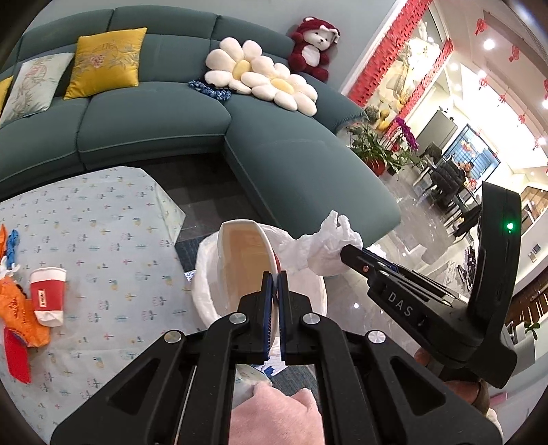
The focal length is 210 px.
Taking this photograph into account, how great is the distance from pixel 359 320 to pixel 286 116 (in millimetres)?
1144

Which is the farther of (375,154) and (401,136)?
(401,136)

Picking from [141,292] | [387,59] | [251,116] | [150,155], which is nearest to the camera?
[141,292]

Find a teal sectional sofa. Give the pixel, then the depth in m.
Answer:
[291,157], 0.778 m

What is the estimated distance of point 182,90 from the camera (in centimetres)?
83.3

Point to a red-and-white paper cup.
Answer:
[245,259]

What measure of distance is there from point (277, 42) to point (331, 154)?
1136 mm

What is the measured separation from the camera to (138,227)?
0.336m

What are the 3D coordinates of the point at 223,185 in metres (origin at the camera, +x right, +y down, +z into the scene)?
(-0.287, -0.207, 1.138)

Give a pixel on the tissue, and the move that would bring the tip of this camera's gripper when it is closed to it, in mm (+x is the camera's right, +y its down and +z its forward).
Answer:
(328, 246), offset (53, -10, 72)

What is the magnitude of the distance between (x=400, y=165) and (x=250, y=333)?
2.729 meters

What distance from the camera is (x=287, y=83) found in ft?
3.950

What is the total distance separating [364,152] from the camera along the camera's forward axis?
1623mm

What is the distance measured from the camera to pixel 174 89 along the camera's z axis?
0.823 m

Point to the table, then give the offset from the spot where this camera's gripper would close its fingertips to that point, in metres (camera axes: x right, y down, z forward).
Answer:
(102, 239), offset (-0.311, -0.003, 0.156)

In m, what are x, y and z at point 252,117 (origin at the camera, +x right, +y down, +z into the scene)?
(-0.105, -0.492, 0.899)

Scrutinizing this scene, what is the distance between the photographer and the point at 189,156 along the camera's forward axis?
3.821 ft

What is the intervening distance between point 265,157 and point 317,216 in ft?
0.995

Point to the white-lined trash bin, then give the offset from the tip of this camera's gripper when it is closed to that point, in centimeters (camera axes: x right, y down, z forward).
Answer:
(205, 291), offset (-9.8, 6.4, 14.7)

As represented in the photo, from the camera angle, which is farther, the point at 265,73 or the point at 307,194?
the point at 265,73

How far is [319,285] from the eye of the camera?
0.401 metres

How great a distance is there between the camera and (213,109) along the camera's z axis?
847 mm
